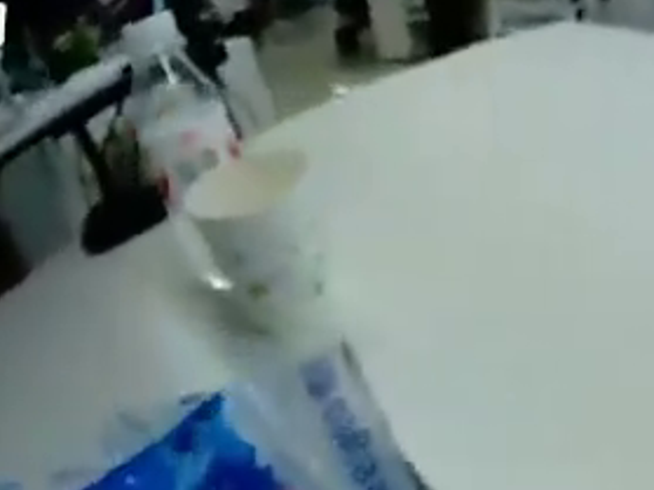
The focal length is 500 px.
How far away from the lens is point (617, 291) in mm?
222

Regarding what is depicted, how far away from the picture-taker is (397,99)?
58.1 cm

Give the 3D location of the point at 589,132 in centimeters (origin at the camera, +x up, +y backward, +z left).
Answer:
(10.9, -39.2, -22.7)

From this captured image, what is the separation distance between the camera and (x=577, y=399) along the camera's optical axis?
177 mm

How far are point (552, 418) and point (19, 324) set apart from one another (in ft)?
1.36

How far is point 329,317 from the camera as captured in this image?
264mm

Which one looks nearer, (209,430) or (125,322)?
(209,430)

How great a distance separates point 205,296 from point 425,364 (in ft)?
0.53

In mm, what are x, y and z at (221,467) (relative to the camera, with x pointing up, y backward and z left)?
(-71, -148, 36)

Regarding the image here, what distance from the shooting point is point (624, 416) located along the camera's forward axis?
16.3 cm

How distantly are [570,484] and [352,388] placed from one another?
9.1 centimetres

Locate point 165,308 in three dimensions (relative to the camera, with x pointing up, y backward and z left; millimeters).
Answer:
(-39, -320, 109)

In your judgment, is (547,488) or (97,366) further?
(97,366)

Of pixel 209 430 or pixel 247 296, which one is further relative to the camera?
pixel 247 296

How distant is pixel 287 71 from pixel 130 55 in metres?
4.37

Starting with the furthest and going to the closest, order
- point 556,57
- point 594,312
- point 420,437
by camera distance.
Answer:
point 556,57 > point 594,312 > point 420,437

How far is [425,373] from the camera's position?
213 mm

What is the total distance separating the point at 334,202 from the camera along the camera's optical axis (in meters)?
0.38

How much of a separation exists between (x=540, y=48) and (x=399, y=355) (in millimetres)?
684

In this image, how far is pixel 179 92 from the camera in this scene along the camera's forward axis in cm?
25.9

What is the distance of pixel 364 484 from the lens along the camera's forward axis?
15.4 cm

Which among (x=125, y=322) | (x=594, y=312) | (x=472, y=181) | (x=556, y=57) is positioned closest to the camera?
(x=594, y=312)

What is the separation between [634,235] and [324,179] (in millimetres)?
252
